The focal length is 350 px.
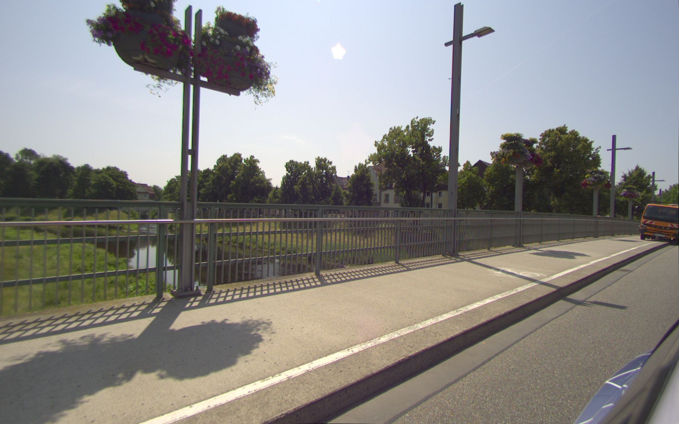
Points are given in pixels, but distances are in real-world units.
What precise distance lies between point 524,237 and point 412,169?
4729 cm

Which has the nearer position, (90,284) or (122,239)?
(122,239)

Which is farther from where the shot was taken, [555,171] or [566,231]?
[555,171]

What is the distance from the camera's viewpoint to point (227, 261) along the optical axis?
5507 millimetres

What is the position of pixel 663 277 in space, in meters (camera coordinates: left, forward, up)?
(-7.91, 8.44, -1.60)

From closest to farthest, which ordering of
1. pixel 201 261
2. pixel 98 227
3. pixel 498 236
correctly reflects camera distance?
1. pixel 98 227
2. pixel 201 261
3. pixel 498 236

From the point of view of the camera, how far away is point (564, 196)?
163 feet

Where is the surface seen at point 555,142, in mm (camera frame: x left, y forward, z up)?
(-34343, 54688, 9738)

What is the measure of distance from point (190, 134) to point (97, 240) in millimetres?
1780

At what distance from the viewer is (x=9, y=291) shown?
25643mm

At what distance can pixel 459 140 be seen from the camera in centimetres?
1008

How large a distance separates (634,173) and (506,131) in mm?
50246

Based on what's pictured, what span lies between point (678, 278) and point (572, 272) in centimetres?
269

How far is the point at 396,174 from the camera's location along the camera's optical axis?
60739 mm

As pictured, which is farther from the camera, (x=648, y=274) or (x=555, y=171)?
(x=555, y=171)

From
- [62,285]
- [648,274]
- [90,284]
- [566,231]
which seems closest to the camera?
[648,274]

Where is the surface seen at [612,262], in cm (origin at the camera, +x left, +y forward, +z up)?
(-759, 959, -143)

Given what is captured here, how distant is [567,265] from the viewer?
8.80 m

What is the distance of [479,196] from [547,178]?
11314mm

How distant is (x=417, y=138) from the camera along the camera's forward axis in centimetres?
6374

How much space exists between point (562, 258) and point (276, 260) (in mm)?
8316

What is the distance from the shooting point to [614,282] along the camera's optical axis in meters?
7.49

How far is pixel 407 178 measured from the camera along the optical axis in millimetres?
62861
